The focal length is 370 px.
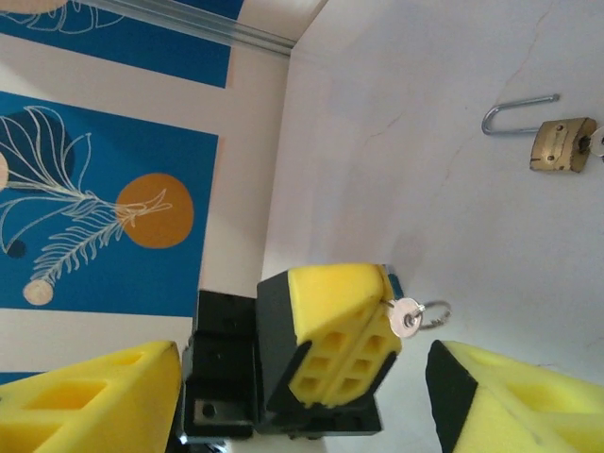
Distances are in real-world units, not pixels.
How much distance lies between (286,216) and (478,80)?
464 mm

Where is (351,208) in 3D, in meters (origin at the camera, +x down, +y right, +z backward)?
(-0.023, 0.064, -0.463)

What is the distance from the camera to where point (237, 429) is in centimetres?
16.6

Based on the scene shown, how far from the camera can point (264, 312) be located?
17.0 centimetres

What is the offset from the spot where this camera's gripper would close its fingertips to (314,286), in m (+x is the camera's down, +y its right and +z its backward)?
(-0.010, 0.004, -0.054)

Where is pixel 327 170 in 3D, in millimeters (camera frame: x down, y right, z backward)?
(-84, 40, -553)

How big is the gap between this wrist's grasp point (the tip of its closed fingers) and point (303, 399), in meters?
0.071

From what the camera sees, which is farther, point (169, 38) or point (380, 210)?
point (169, 38)

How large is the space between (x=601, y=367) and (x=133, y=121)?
2.721 ft

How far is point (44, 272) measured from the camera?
0.731 metres

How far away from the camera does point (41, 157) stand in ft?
2.384

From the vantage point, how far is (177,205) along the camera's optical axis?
2.652 feet

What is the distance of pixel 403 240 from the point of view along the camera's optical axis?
35.3 cm

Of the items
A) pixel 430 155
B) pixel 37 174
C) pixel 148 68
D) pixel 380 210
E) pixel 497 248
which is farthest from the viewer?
pixel 148 68

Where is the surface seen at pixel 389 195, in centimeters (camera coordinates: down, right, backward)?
(-3.2, 9.3, -38.6)

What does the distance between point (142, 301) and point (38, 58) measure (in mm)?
524

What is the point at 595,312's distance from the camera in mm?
190

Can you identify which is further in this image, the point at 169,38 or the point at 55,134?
the point at 169,38

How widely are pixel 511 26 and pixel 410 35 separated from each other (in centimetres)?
14.1

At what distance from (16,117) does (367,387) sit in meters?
0.848

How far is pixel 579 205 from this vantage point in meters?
0.204

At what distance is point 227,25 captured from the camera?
2.631 feet

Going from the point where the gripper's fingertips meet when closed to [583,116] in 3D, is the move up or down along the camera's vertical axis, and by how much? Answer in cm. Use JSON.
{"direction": "up", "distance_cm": 9.6}

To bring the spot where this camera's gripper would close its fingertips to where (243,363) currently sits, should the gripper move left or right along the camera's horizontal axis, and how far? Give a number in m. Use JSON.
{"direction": "left", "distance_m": 0.029}

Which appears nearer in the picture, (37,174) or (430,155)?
(430,155)

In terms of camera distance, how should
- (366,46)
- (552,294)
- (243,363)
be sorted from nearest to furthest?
(243,363)
(552,294)
(366,46)

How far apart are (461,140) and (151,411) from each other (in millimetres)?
293
